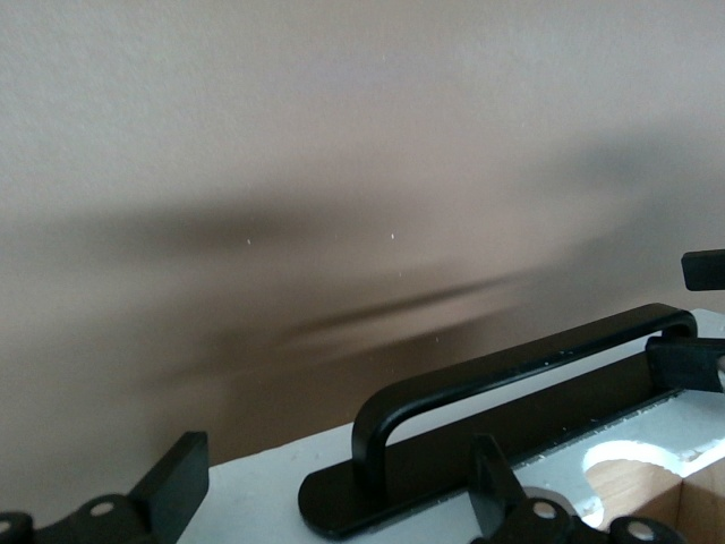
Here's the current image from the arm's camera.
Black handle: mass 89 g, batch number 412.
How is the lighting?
It is uneven, with soft shadows across the pale surface and a bright glare patch at the lower right.

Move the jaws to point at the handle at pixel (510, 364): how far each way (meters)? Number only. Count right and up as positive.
0.066, 0.028

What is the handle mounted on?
A white panel.

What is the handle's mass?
The handle's mass is 89 g.

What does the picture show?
A black handle on a white panel beside a plain pale surface, with black gripper parts at the edges and some light wood in the bottom right corner.

